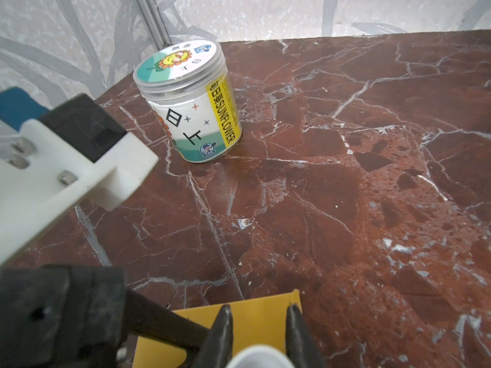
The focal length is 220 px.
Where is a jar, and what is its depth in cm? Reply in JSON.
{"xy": [181, 78], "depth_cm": 17.6}
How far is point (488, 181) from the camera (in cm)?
16.8
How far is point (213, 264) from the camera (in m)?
0.168
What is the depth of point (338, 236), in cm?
16.3
